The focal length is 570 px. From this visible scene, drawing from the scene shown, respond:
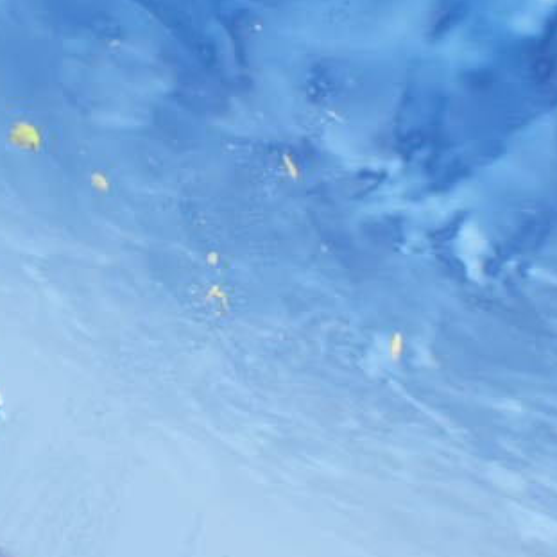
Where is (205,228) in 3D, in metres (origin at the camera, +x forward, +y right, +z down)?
(17.48, -2.33, -1.61)

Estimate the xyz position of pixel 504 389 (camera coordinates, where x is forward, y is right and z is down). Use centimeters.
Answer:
(1719, 605, 291)

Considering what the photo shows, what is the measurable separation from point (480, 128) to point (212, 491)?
56.1 m

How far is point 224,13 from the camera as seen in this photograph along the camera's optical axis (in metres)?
10.4

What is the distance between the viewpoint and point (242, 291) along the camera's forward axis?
19.8m

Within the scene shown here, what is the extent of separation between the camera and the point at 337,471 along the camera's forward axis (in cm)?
3191

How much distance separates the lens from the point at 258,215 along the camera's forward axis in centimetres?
1558

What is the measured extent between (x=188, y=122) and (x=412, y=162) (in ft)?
17.8

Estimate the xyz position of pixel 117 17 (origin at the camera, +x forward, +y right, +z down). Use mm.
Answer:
(11642, -3539, -5746)

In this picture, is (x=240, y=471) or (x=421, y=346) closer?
(x=421, y=346)

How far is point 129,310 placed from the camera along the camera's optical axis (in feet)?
89.6

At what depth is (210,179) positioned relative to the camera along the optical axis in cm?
1520

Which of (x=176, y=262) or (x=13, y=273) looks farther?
(x=13, y=273)

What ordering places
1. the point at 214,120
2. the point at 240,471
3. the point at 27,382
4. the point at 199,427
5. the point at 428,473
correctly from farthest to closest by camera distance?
the point at 27,382, the point at 240,471, the point at 199,427, the point at 428,473, the point at 214,120

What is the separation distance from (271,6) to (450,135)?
13.1 ft

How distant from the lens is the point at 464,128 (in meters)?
10.4

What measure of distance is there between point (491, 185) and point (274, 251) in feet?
22.8

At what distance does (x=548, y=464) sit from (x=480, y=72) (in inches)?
571

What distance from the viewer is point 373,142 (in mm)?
11573

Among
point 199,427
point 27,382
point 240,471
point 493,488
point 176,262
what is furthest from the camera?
point 27,382

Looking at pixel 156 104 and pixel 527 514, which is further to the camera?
pixel 527 514

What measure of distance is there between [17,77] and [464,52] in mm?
12400

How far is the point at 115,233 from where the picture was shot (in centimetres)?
2090
